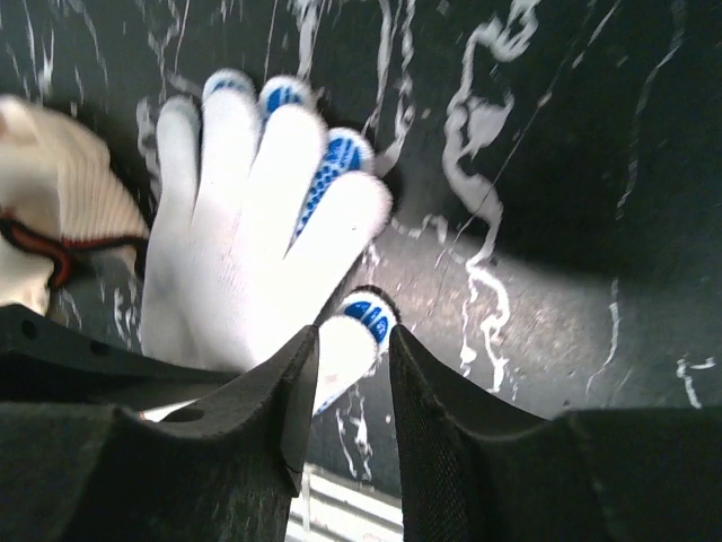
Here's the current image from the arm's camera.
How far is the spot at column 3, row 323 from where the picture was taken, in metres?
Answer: around 0.160 m
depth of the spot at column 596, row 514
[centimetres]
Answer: around 2.9 cm
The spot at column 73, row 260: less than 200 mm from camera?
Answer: no
